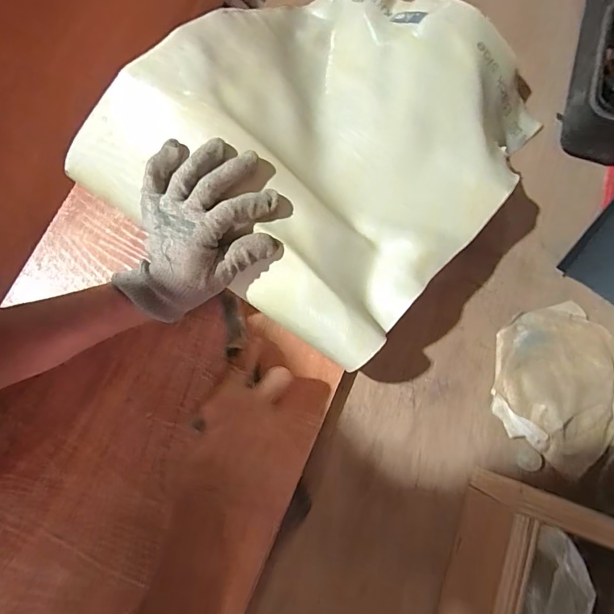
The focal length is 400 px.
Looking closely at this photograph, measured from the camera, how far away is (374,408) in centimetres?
43.1

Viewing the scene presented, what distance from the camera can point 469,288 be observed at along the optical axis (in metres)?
0.453

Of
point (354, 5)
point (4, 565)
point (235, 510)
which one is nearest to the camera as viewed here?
point (235, 510)

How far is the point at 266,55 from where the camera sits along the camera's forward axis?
17.13 inches

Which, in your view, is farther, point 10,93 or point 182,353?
point 10,93

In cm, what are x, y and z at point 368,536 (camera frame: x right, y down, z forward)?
(6.1, 22.7, 40.5)

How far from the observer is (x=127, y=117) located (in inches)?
15.47

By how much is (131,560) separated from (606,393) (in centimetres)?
49.2

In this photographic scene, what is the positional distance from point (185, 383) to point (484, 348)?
12.74 inches

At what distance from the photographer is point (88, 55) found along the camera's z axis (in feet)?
3.261

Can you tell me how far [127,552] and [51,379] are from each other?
0.608 feet

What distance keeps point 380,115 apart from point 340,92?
64mm

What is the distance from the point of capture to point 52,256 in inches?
17.16

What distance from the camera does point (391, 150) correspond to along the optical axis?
0.424m

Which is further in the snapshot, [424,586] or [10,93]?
[10,93]

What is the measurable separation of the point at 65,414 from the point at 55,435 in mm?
21

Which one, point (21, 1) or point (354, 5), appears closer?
point (354, 5)

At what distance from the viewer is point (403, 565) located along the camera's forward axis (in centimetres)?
39.8

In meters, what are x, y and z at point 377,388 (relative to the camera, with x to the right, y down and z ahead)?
(0.076, 0.087, 0.435)

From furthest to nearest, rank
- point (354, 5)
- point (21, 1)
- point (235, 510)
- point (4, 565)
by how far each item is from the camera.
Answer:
point (21, 1) → point (354, 5) → point (4, 565) → point (235, 510)

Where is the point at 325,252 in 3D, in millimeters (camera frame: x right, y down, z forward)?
(18, -53, 385)

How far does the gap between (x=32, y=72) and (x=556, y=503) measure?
1.194 metres

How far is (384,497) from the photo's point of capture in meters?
0.411
